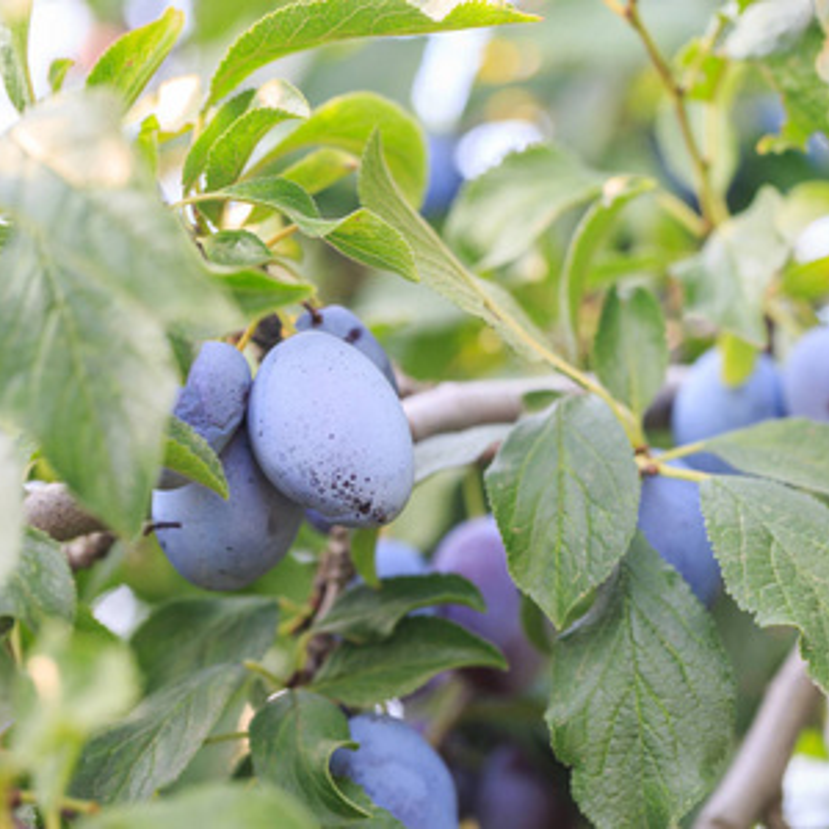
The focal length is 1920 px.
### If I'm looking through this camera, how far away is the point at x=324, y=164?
Estimated at 478 millimeters.

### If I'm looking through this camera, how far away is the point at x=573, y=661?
Estimated at 430 millimeters.

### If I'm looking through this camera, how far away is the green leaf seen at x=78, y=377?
Estimated at 326 millimeters.

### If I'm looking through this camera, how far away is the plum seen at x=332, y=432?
Estimated at 397 millimeters.

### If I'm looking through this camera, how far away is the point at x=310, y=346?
Estimated at 408 millimeters.

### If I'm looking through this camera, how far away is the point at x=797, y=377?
Estimated at 576 millimeters.

